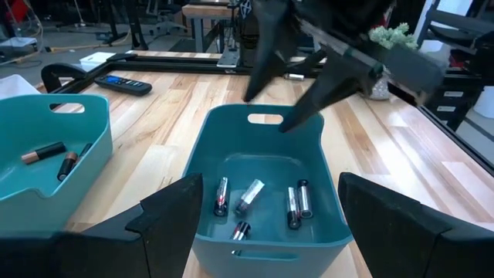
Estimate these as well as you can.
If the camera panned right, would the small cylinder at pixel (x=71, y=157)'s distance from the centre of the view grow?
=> yes
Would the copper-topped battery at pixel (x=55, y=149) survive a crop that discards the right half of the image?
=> yes
